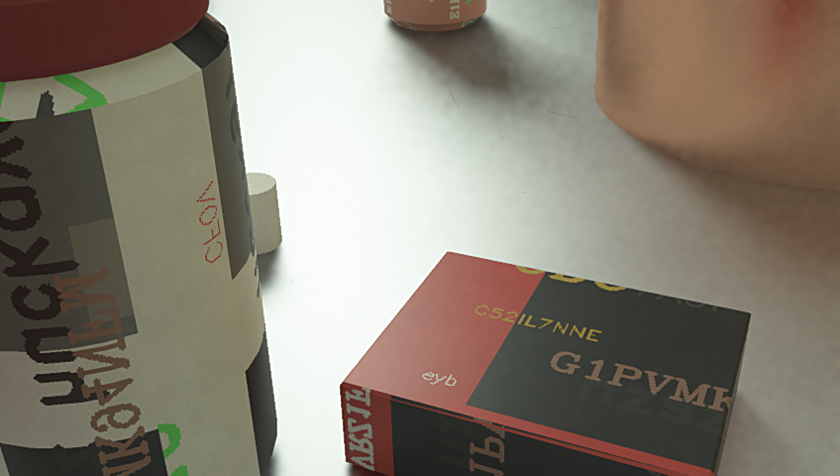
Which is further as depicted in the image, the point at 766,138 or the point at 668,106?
the point at 668,106

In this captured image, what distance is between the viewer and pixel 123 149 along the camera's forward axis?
0.541ft

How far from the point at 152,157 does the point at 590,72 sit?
346mm

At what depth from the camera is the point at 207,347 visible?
19.5 centimetres

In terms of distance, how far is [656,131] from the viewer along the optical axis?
394 millimetres

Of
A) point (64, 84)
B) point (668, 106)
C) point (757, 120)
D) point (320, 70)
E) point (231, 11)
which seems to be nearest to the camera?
point (64, 84)

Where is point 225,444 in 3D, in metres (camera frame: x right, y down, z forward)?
(-0.044, 0.046, 0.209)

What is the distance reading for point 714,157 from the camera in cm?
37.7

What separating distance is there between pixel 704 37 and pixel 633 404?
0.19 meters

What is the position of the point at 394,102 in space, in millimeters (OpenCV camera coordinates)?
(-12, -65, 450)

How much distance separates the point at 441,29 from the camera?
54.4 cm

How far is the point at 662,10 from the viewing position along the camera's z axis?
1.215ft

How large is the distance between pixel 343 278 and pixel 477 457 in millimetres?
111

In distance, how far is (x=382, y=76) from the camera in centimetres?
48.1

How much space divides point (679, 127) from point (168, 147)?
26.2 centimetres

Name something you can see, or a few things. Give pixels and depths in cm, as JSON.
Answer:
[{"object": "box", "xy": [543, 379], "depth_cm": 22.3}]

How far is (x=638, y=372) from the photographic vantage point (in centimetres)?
22.5

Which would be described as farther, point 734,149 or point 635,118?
point 635,118
